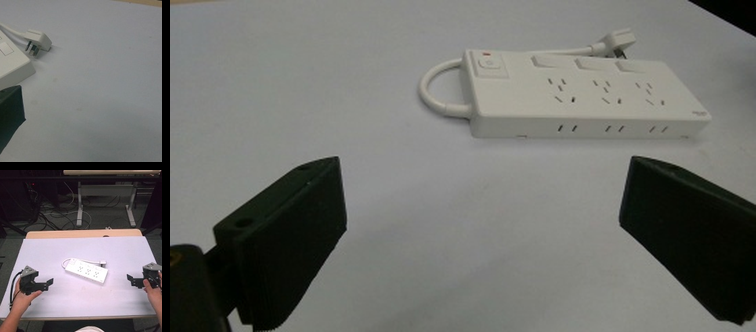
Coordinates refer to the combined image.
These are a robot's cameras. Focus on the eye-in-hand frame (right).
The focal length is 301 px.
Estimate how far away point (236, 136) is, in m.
0.206
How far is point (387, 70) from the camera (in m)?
0.273
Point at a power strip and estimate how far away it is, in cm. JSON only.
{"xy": [577, 93], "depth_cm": 25.1}
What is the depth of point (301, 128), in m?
0.219
